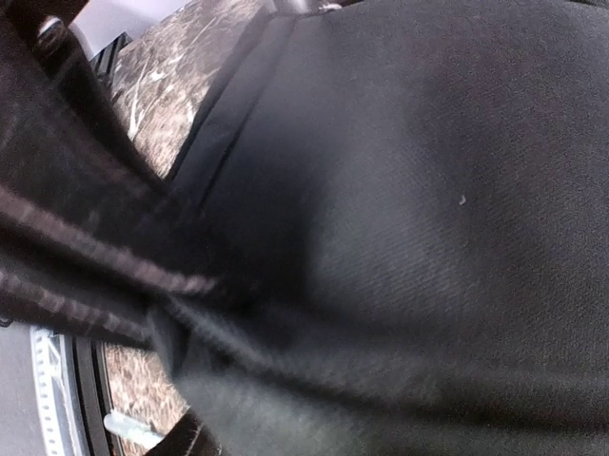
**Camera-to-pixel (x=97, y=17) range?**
34.3cm

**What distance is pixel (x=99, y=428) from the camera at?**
18.3cm

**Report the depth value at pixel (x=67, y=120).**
3.0cm

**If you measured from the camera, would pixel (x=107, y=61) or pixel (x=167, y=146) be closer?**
pixel (x=167, y=146)

